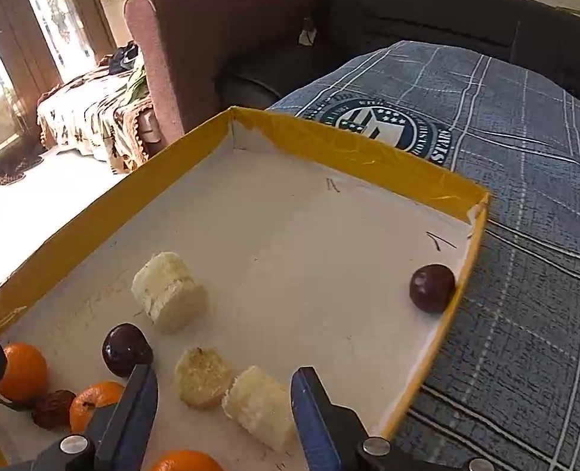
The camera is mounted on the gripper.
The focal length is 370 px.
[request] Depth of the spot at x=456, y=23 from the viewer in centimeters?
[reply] 113.1
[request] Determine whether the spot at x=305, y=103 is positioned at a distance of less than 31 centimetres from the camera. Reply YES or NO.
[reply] NO
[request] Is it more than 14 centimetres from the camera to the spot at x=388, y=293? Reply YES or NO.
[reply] YES
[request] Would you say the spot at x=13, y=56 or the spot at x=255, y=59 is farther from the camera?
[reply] spot at x=13, y=56
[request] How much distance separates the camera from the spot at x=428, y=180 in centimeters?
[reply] 25.3
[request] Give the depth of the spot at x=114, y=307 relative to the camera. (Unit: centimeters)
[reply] 21.5
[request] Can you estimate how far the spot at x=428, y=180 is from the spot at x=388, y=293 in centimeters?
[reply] 9.2
